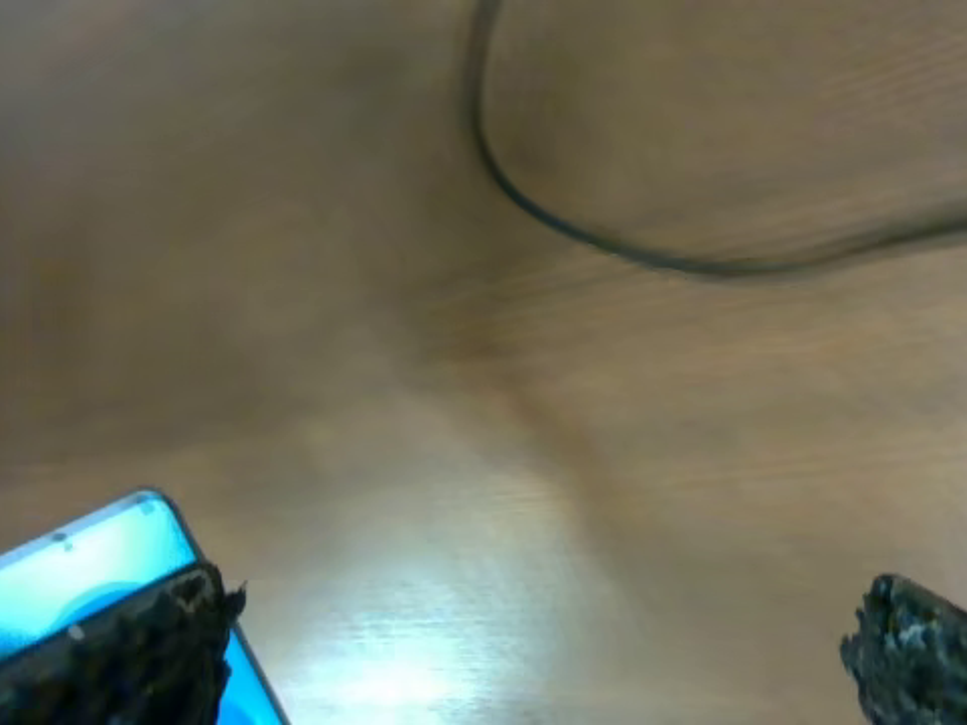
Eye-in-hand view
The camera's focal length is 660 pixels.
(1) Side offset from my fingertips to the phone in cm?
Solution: left: 19
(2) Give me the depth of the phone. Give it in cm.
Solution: 24
